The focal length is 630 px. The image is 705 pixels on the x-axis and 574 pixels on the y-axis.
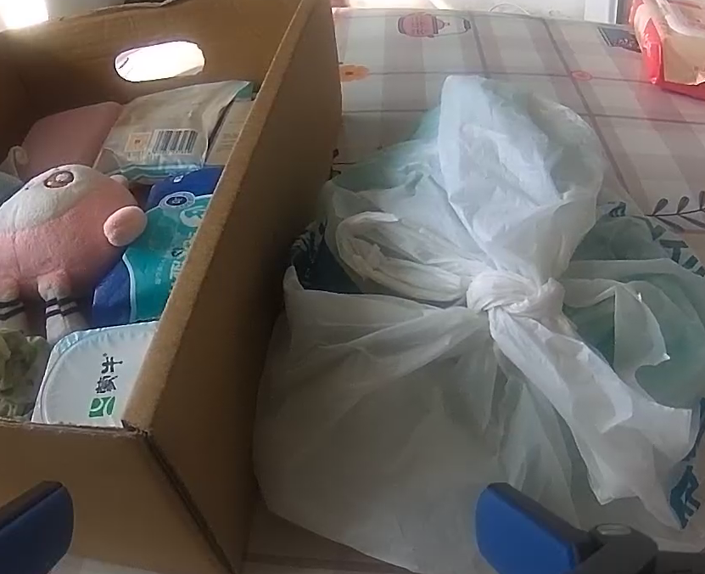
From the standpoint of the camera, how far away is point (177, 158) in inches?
15.90

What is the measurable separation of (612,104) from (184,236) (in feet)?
1.236

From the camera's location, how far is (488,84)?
1.012ft

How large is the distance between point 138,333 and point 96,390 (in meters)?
0.032

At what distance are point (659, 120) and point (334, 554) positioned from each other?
431mm

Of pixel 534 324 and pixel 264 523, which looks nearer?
pixel 534 324

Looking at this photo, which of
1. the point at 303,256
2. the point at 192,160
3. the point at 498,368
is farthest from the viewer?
the point at 192,160

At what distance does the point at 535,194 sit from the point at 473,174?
2.8cm

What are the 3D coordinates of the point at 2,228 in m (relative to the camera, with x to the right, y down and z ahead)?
(-0.193, -0.036, 0.316)

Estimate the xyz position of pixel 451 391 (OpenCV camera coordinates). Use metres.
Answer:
(0.035, 0.036, 0.221)

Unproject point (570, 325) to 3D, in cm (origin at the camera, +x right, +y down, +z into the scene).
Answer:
(7.6, 1.2, 21.4)

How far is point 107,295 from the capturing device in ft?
1.005

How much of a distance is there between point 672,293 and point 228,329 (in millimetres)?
175

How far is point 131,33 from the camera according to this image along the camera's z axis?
459mm

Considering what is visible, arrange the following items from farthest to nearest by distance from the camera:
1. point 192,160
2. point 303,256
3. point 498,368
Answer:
point 192,160 → point 303,256 → point 498,368

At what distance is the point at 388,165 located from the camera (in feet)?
0.965

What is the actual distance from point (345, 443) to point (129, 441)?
8.1 cm

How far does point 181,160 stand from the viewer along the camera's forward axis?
1.323ft

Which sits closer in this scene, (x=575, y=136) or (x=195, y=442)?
(x=195, y=442)

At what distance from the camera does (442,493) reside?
21.2cm

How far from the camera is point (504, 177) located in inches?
9.75

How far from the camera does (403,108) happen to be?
50.5 cm
